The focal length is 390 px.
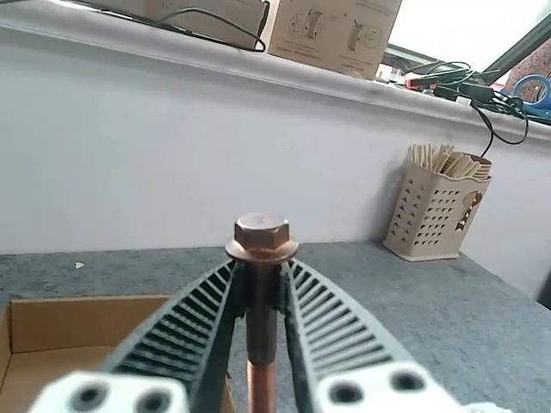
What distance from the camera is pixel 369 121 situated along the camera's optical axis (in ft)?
2.001

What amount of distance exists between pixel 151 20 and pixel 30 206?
241 mm

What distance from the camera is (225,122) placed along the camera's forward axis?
0.496m

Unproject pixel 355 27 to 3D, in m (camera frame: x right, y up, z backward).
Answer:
(0.112, 0.254, -0.550)

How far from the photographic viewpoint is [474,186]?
0.702 meters

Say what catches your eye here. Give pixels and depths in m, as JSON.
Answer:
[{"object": "copper bolt", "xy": [261, 237], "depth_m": 0.121}]

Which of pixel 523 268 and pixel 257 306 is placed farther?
pixel 523 268

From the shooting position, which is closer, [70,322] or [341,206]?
[70,322]

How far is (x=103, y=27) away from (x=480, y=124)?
25.79 inches

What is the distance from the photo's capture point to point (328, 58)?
0.552 meters

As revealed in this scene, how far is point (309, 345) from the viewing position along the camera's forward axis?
0.297 feet

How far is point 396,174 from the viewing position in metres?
0.687

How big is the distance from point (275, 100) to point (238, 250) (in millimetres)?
424

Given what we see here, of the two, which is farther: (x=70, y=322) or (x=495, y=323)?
(x=495, y=323)

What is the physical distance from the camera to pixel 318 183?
0.610 metres

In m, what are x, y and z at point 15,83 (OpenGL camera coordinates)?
(-0.251, 0.119, -0.374)

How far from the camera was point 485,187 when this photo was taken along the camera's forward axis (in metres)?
0.720

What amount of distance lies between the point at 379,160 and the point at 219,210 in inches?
11.37
